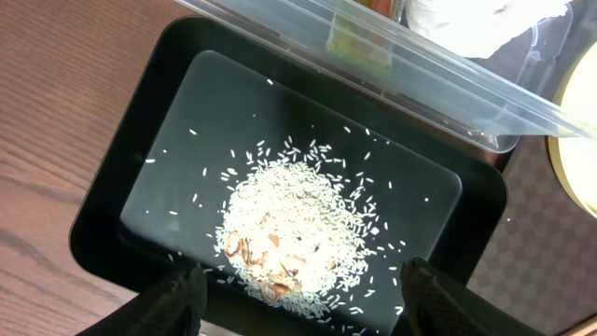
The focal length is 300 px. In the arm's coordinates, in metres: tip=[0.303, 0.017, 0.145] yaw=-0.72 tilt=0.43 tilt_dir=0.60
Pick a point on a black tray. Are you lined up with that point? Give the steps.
Black tray: pixel (125, 238)
Spot straight below the gripper: (279, 202)
Offset right in the picture ≈ -0.122 m
Offset up in the picture ≈ -0.028 m
Picture right, in the arm's axes = (cos(yaw), sin(yaw)) = (cos(-0.72), sin(-0.72)) = (0.752, -0.659)
Picture up, in the arm's axes = (-sin(yaw), cos(yaw)) = (0.659, 0.752)
Move = offset right * picture right + offset up * picture up = -0.122 * (0.752, -0.659) + (-0.028) * (0.659, 0.752) = (-0.110, 0.059) m
Goal = tip + move = (0.303, 0.017) + (-0.110, 0.059) = (0.193, 0.076) m
Length of the move = sqrt((-0.110)^2 + 0.059^2) = 0.125 m
Lined up (within 0.02 m)? 0.125 >= 0.02, so no
